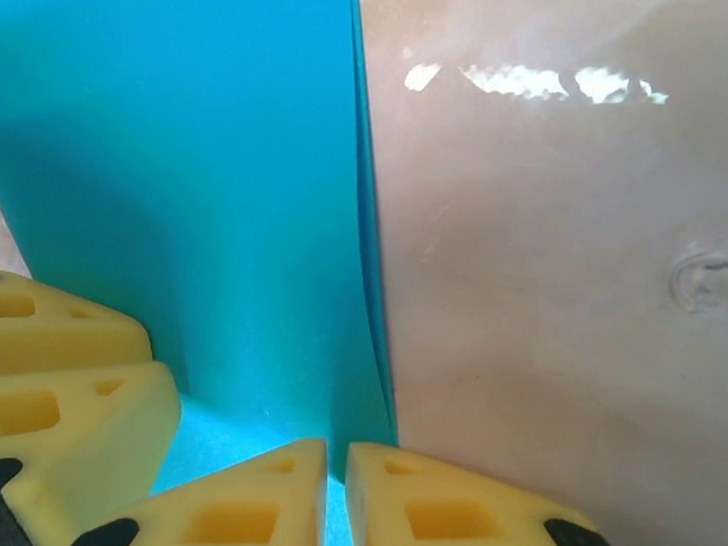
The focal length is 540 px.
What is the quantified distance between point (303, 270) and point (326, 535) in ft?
0.176

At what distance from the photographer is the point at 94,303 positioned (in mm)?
123

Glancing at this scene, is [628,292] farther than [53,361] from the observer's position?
No

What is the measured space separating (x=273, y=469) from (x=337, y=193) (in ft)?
0.136

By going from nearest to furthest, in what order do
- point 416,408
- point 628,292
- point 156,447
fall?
point 628,292 < point 416,408 < point 156,447

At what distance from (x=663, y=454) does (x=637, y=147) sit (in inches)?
1.42

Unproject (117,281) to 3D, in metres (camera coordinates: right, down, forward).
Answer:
(-0.056, 0.002, 0.118)

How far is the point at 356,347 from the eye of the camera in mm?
84

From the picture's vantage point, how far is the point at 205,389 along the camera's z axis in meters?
0.111

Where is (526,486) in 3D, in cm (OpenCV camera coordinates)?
(2.3, 3.0, 7.6)

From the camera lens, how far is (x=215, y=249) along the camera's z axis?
0.096m

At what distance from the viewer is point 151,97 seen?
9.2 cm

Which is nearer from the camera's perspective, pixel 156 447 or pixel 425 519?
pixel 425 519

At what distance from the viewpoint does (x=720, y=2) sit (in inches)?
1.92

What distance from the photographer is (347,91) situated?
2.79 inches

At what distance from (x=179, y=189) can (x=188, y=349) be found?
1.36 inches

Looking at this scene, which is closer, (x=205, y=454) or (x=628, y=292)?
(x=628, y=292)

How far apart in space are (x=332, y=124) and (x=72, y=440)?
0.203 ft

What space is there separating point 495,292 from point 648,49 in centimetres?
3.2

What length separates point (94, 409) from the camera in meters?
0.089

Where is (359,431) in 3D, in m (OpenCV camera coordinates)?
(-0.001, 0.026, 0.090)

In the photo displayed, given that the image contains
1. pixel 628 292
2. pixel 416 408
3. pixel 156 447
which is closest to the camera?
pixel 628 292

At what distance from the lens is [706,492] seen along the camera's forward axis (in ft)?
0.207
